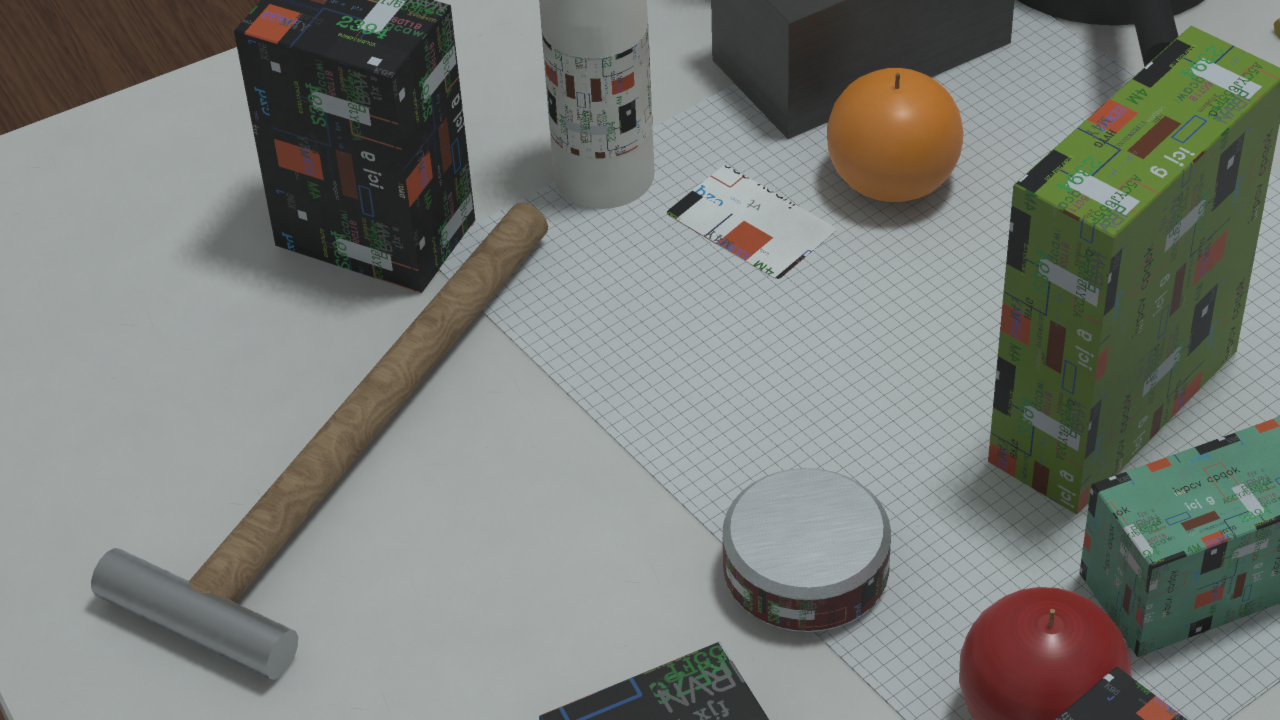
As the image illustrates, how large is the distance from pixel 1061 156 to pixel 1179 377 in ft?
0.61

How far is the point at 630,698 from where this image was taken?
1.25 metres

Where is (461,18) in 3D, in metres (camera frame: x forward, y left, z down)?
(1.661, 0.113, -0.216)

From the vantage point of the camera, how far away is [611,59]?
1454 mm

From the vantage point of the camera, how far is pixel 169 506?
1.39 m

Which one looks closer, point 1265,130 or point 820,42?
point 1265,130

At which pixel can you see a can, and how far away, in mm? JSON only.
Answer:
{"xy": [806, 549], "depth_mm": 1311}

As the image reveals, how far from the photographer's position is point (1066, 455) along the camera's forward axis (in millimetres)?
1340

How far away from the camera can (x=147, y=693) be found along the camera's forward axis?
1.31 meters

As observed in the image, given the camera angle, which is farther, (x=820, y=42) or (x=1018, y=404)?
(x=820, y=42)

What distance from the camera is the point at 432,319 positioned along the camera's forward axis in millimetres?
1443

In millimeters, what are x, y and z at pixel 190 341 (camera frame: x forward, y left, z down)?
(1476, 253, -10)

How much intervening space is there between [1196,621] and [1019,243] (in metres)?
0.21

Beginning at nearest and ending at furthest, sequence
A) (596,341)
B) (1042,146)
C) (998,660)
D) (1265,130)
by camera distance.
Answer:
(998,660) → (1265,130) → (596,341) → (1042,146)

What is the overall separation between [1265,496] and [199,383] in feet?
1.90

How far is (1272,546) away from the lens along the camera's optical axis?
1.28m

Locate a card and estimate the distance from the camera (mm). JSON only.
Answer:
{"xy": [751, 222], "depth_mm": 1522}

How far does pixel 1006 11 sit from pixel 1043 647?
518 millimetres

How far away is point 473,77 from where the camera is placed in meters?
1.62
